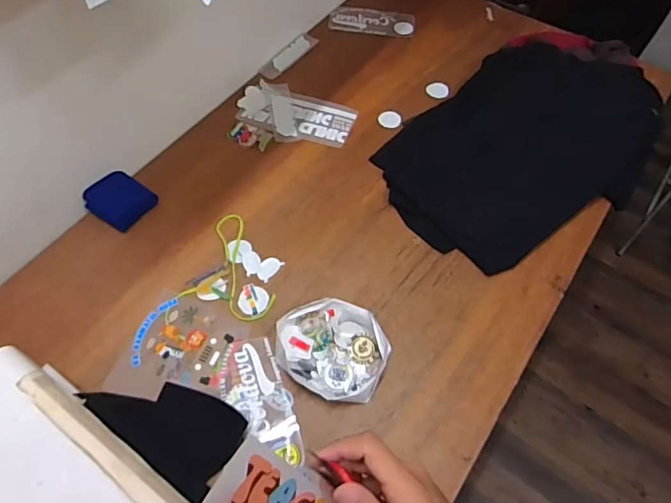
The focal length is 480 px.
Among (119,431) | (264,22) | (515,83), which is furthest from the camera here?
(264,22)

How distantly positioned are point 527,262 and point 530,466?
898mm

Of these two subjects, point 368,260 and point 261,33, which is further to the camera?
point 261,33

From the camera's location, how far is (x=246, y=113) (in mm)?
1181

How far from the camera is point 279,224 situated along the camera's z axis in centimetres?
102.6

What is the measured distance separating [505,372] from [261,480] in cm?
64.5

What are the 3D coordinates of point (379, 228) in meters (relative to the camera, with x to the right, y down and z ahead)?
(0.092, -0.048, 1.010)

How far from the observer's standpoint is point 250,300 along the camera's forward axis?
921 millimetres

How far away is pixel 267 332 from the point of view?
0.884 m

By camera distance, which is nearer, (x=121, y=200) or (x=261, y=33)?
(x=121, y=200)

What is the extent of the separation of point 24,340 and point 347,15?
1169mm

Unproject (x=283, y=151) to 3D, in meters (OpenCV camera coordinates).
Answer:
(-0.122, -0.236, 1.117)

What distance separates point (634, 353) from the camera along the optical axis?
1672 millimetres

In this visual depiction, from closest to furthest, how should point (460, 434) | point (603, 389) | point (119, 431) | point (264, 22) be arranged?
1. point (119, 431)
2. point (460, 434)
3. point (264, 22)
4. point (603, 389)

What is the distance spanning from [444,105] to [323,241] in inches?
18.97

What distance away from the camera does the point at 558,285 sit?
0.947 m

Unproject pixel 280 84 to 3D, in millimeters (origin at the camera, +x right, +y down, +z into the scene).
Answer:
(-144, -438, 1245)

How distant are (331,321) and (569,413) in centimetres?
114.3

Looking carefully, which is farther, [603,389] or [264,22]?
[603,389]

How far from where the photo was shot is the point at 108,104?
0.982m

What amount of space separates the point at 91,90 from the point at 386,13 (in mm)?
877

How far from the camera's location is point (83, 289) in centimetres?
93.2

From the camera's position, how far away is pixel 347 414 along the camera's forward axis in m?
0.807
